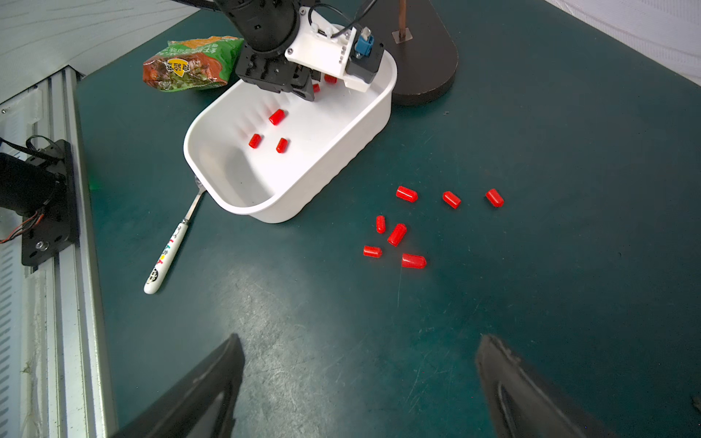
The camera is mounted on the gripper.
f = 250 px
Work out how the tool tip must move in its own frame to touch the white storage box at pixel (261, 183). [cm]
left by 12.9cm; down by 2.5cm; forward by 25.1cm
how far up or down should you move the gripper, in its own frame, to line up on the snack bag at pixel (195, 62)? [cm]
up by 11.3cm
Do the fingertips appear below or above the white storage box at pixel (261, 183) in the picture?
below
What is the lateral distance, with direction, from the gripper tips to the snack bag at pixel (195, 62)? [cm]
left by 23.5cm
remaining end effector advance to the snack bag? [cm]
34.6cm
